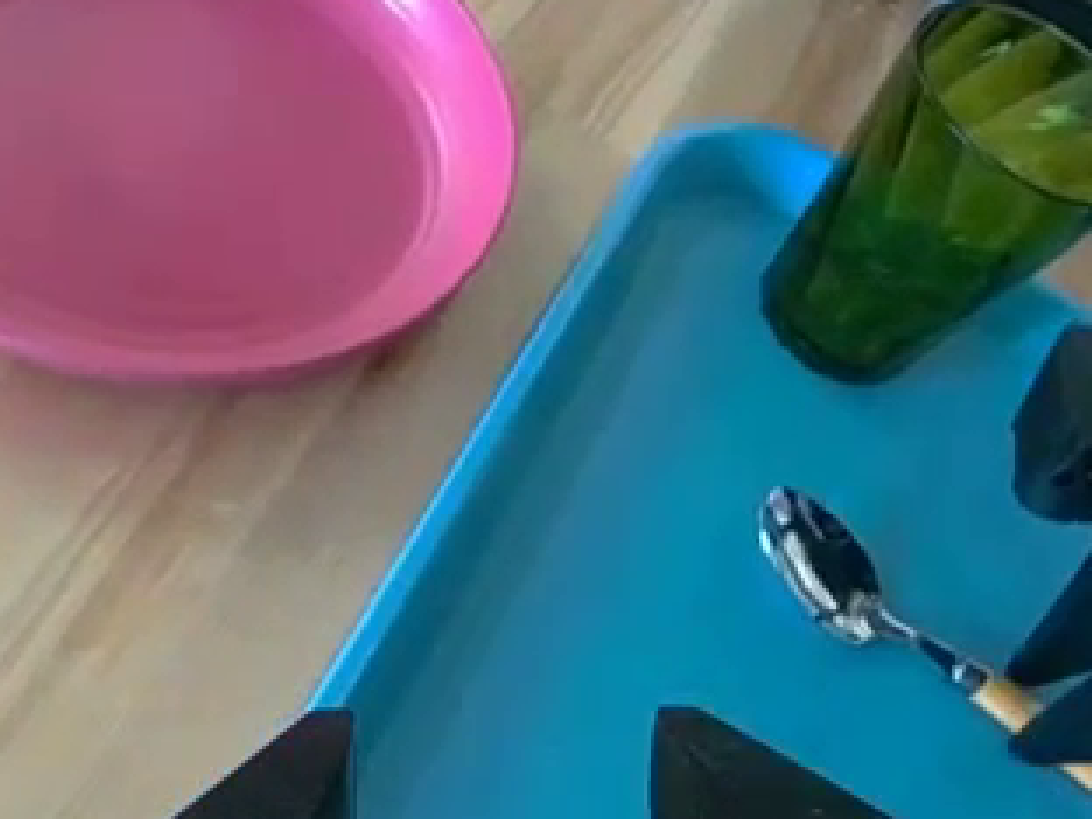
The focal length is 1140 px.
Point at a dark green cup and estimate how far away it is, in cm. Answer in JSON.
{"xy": [1055, 159], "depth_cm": 38.1}
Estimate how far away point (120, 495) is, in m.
0.341
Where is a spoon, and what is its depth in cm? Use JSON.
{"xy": [813, 551], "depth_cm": 38.6}
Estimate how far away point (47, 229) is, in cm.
37.0
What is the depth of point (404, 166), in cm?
42.2
